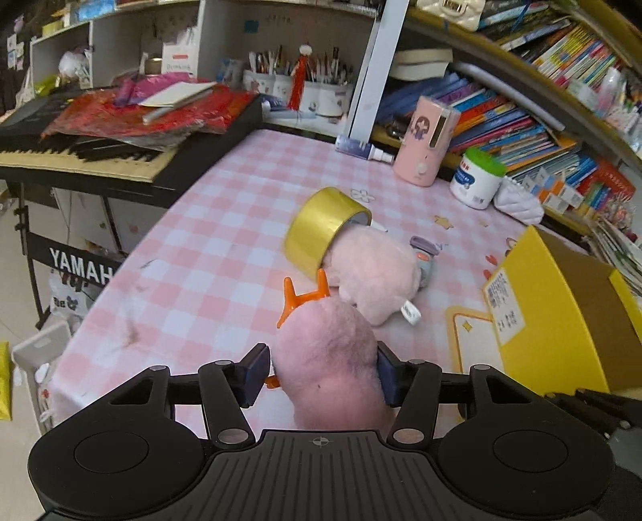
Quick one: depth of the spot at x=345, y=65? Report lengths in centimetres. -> about 67cm
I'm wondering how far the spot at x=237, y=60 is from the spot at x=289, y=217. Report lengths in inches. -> about 22in
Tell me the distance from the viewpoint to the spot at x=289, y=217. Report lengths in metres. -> about 0.39m
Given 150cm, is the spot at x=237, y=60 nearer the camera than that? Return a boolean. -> true
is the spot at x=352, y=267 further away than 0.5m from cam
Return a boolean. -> false
